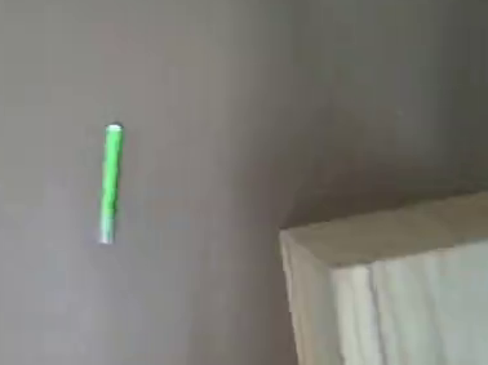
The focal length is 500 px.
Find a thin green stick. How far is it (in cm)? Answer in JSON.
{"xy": [112, 147], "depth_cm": 55.9}
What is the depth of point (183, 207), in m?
0.571
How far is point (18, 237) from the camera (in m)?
0.582
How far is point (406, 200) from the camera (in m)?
0.563
